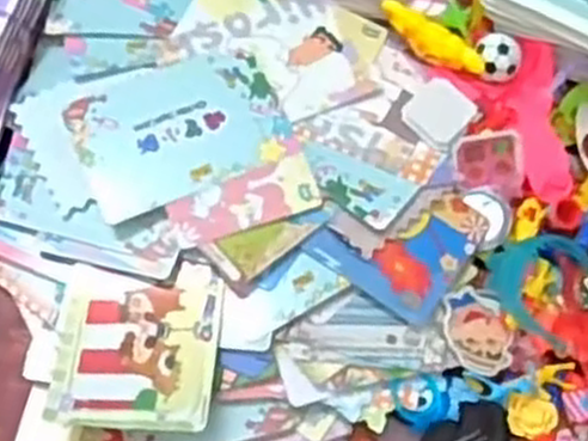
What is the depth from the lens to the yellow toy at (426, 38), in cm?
42.6
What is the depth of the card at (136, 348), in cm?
36.8
